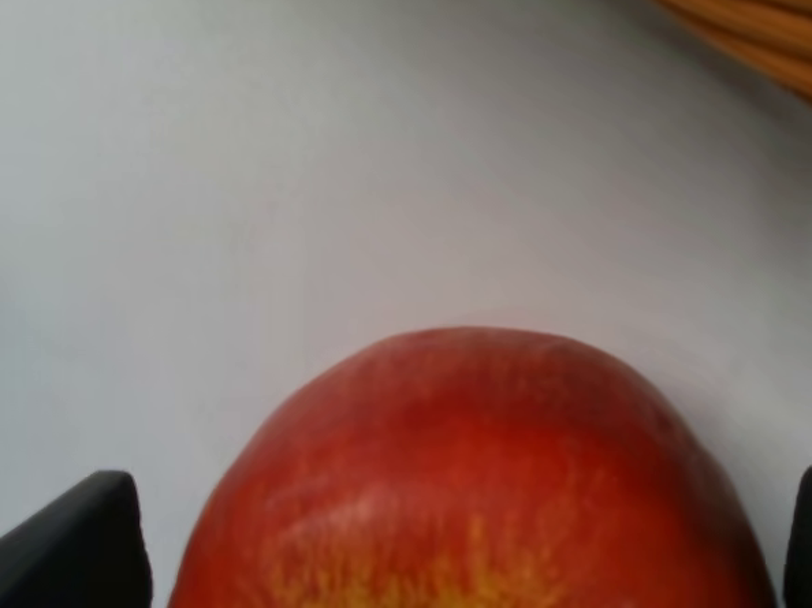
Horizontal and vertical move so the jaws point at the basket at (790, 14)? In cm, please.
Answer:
3.1 centimetres to the right, 6.6 centimetres up
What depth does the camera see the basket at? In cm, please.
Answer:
approx. 8.1 centimetres
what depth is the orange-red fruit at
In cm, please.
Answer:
approx. 9.1 centimetres
